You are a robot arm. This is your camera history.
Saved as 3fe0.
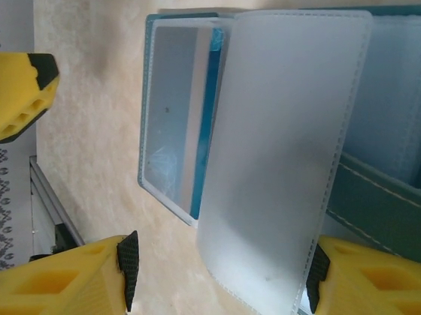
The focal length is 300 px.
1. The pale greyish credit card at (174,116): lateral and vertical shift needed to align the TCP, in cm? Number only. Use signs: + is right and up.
[-2.2, +1.9]
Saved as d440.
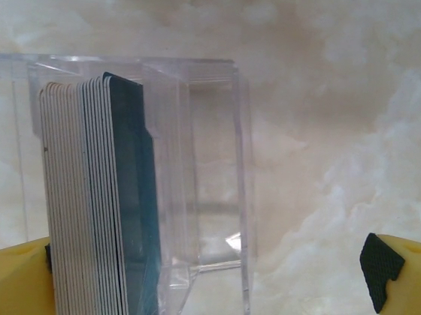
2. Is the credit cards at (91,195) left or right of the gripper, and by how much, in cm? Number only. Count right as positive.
-3.2
